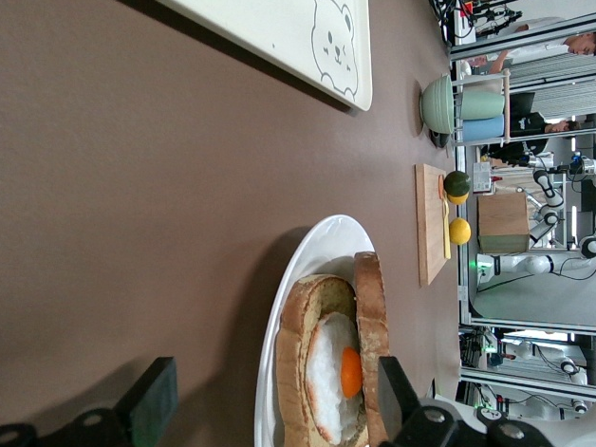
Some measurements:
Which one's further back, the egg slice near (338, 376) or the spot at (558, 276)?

the spot at (558, 276)

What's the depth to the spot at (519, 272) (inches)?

~92.7 in

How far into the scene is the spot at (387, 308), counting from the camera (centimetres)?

~50.6 cm

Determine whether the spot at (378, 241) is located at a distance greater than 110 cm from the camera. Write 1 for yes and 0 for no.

0

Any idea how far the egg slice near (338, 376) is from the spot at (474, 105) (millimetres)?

~982 mm

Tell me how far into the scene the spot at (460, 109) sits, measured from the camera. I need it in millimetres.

~1021 mm

